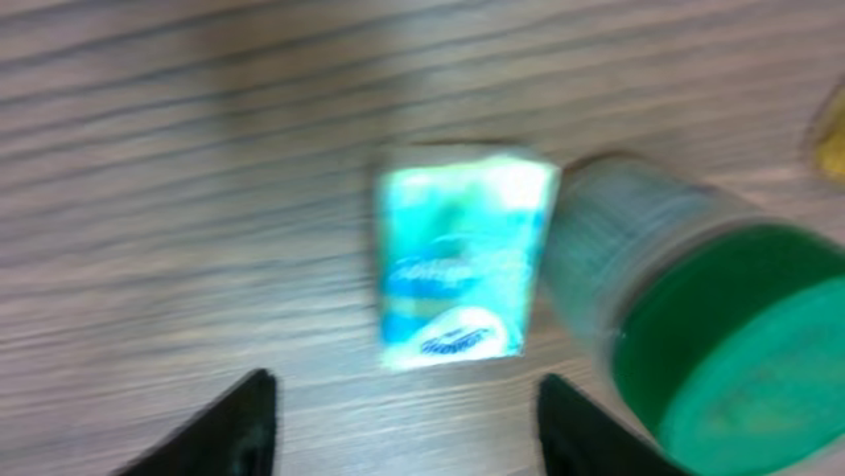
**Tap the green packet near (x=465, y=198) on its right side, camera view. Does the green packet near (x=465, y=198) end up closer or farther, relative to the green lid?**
farther

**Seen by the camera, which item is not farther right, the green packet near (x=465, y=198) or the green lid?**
the green packet

